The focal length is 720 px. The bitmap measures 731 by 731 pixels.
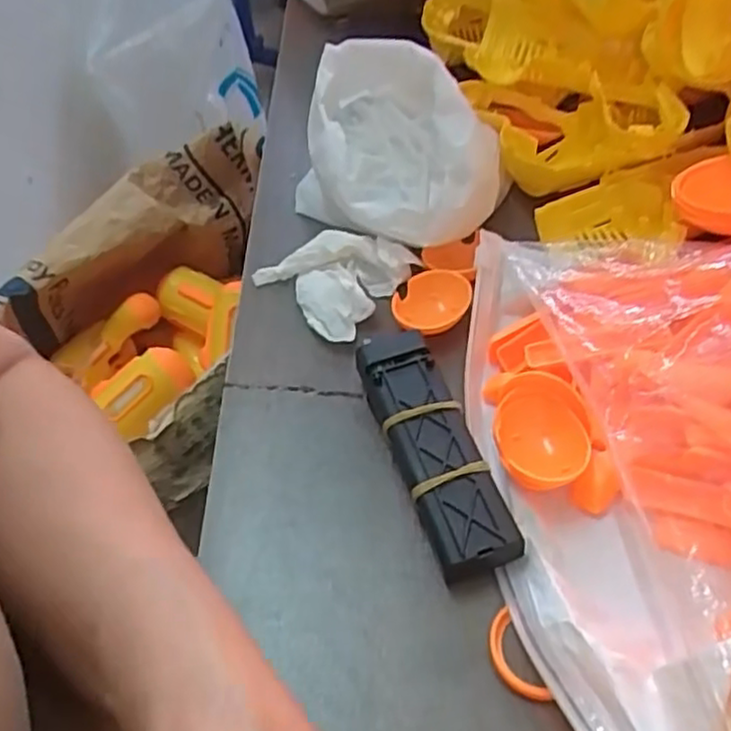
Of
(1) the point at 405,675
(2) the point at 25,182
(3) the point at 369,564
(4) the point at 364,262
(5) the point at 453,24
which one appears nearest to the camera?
(1) the point at 405,675

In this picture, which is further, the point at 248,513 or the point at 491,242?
the point at 491,242

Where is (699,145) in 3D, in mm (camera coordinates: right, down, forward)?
(195, -128, 422)

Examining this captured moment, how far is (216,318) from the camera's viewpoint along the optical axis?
70.8 centimetres

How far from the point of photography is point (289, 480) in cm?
30.7

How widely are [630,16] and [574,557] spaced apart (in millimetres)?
323

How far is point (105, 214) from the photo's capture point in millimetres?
685

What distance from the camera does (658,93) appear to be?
408 millimetres

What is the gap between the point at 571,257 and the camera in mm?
345

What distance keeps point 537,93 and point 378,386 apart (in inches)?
9.90

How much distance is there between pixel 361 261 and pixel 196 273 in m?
0.400

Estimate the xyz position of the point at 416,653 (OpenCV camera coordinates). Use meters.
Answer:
(0.018, 0.101, 0.254)

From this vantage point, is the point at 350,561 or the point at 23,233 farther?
the point at 23,233

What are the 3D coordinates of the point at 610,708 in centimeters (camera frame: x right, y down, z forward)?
(7.4, 10.4, 21.8)

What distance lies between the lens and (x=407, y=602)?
0.879ft

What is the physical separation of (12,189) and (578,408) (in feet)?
3.438

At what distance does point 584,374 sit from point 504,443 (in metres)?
0.048

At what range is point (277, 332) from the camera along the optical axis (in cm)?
36.9

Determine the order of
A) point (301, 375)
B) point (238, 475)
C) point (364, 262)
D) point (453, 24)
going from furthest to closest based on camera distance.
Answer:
1. point (453, 24)
2. point (364, 262)
3. point (301, 375)
4. point (238, 475)

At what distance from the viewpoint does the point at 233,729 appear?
0.161 meters

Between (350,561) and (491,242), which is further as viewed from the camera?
(491,242)

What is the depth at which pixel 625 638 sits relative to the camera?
25.2 centimetres

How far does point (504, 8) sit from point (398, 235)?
18.8cm
